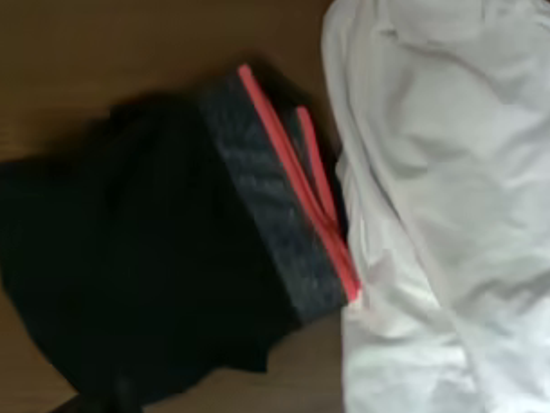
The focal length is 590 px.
viewer distance to the spot at pixel x=307, y=273: 40.1 cm
extra depth of the spot at pixel x=255, y=71 over the spot at pixel x=186, y=284: 11.1 cm
the spot at pixel x=505, y=253 camera depth: 43.8 cm
